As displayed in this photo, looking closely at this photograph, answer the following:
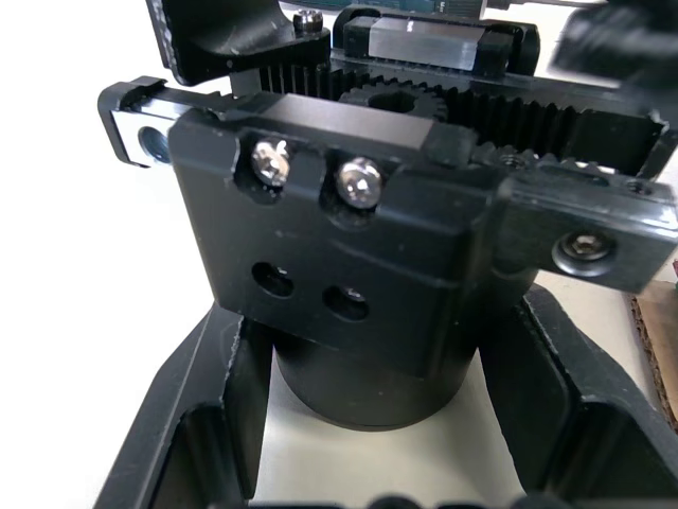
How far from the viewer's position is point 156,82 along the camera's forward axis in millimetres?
62

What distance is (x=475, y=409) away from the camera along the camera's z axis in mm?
90

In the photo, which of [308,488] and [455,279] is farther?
[308,488]

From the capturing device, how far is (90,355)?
0.098 m

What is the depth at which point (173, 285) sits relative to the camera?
114 mm

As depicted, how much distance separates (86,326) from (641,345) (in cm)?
13.8

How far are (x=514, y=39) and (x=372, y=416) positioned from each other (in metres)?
0.068

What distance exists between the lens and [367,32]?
0.070 meters

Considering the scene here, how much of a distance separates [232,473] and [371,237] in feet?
0.140

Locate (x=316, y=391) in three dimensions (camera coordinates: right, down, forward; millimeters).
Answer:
(-4, 26, 78)

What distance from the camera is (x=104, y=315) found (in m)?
0.106

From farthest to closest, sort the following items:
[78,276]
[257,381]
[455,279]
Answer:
[78,276]
[257,381]
[455,279]

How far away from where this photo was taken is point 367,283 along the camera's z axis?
0.168 feet

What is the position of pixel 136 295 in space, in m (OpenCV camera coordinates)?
(-0.054, 0.011, 0.111)

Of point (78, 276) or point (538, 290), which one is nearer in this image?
point (538, 290)

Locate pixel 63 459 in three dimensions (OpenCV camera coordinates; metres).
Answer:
(-0.055, 0.041, 0.083)

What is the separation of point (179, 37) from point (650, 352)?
11.9 centimetres

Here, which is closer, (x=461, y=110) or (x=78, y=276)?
(x=461, y=110)

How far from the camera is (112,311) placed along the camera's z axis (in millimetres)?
107

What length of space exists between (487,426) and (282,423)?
0.043m

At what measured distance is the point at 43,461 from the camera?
82 millimetres

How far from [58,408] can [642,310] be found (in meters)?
0.141

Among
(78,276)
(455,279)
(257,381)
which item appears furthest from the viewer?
(78,276)
